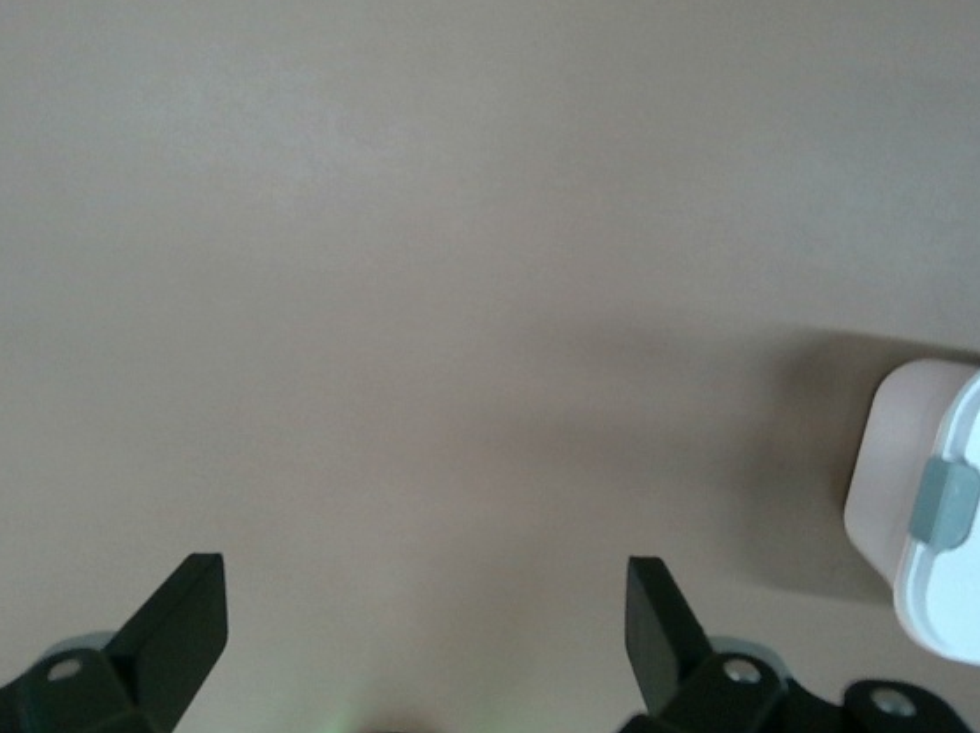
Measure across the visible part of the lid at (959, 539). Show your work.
Physical span ≈ 20.0 cm
Endpoints: (959, 394), (959, 660)
Span in the image = 660 - 394 = 266 px
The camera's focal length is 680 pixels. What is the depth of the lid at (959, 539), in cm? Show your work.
Depth = focal length * physical span / span in the image = 680 * 20.0 / 266 = 51.1 cm
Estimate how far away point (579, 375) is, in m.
0.626
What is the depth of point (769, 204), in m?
0.599
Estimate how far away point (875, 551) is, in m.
0.573
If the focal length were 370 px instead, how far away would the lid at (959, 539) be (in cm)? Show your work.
Depth = focal length * physical span / span in the image = 370 * 20.0 / 266 = 27.8 cm
